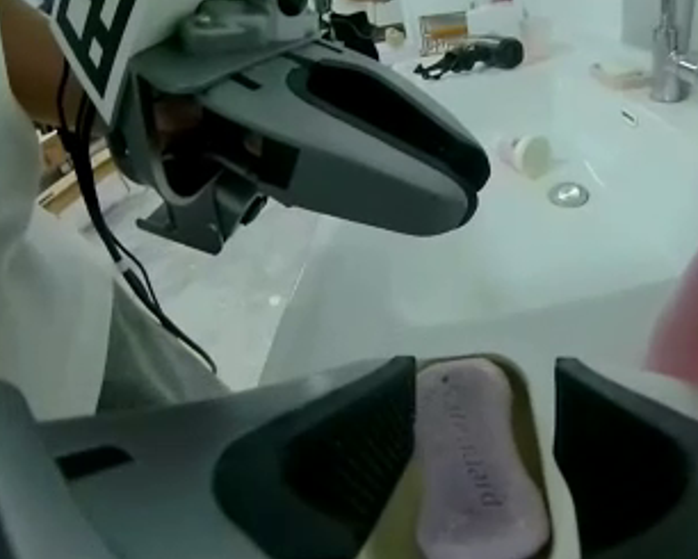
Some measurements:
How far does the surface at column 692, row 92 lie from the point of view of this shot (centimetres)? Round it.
I'd estimate 26 centimetres.

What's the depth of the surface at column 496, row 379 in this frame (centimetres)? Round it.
Estimated at 16 centimetres.

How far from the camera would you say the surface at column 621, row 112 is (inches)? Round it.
Its depth is about 14 inches.

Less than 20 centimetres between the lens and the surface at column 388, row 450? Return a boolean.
True

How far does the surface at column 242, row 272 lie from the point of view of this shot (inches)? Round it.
It's 68 inches away.

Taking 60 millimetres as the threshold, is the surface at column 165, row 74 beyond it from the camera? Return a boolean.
True

